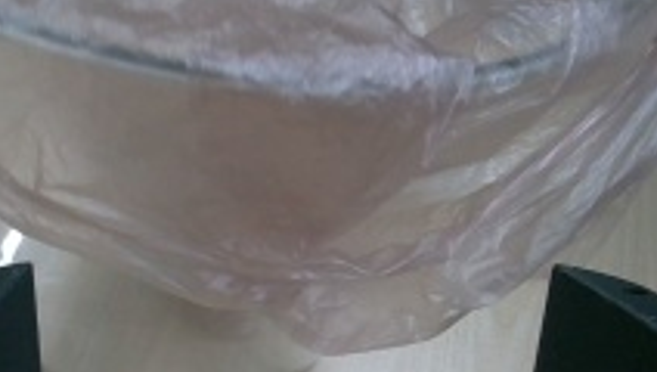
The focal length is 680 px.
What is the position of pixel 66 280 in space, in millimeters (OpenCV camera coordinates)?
(-93, 33, 227)

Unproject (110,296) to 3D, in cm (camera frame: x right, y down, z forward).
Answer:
(-7.7, 3.9, 22.7)

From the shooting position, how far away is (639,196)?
1.062 ft

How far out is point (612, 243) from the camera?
0.991 ft

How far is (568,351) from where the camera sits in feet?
0.320

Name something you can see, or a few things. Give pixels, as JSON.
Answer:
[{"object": "clear round container", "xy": [171, 351]}]

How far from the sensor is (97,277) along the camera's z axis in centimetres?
23.0

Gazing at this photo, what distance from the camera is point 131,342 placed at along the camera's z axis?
219 mm

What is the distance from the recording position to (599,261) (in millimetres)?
294

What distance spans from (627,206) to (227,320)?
18.9 cm

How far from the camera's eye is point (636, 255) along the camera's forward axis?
0.301 m

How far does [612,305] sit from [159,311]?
0.558ft

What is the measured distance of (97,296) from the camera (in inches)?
8.90
